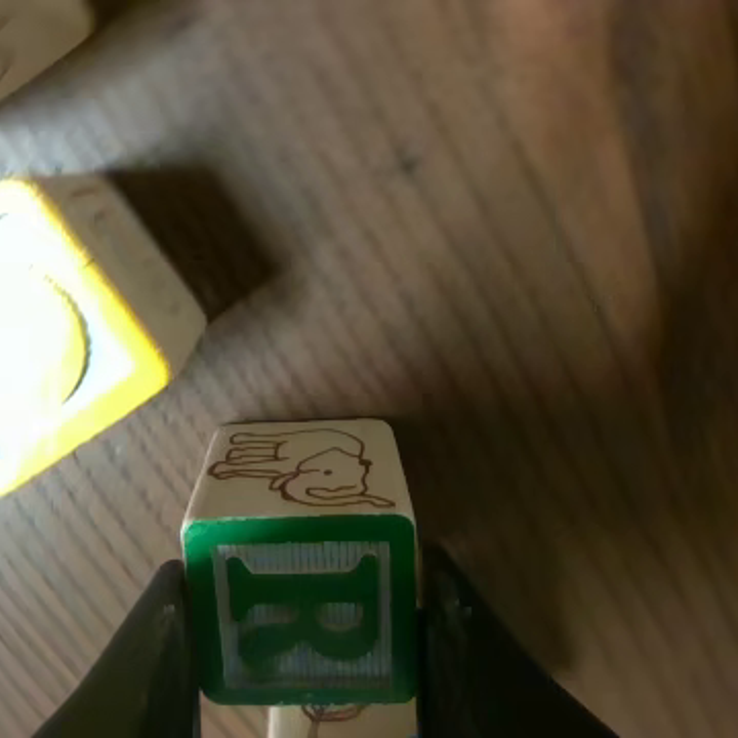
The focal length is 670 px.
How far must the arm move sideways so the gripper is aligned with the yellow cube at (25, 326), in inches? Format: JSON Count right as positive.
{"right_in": -1.2}
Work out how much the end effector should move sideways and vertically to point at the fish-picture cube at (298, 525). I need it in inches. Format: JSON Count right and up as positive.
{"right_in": 0.1, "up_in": 0.8}
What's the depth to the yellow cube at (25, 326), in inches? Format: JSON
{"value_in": 3.0}
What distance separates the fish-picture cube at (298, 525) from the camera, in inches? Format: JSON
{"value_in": 3.2}
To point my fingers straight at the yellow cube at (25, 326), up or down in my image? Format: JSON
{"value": "up"}
